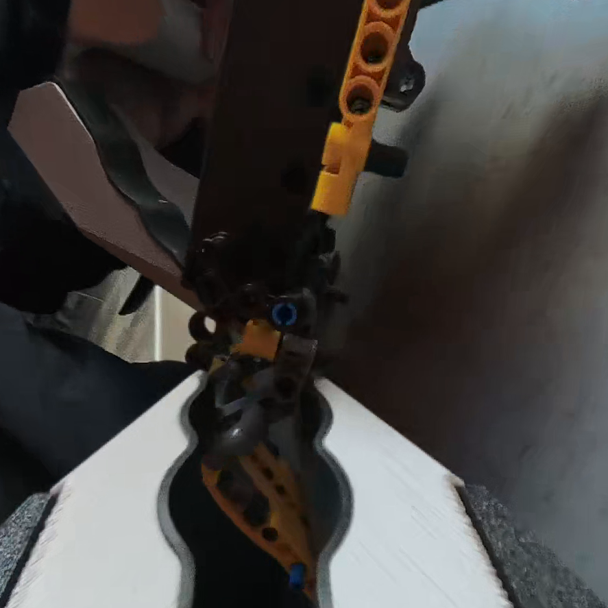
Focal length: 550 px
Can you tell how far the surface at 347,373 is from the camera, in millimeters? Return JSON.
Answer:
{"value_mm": 183}
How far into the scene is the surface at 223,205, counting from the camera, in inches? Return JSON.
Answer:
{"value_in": 4.9}
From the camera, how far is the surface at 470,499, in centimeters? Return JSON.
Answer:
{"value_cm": 9.1}
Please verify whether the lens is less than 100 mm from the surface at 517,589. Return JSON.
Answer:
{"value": true}
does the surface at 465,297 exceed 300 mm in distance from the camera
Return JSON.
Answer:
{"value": false}
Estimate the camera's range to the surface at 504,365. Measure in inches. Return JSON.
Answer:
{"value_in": 5.3}
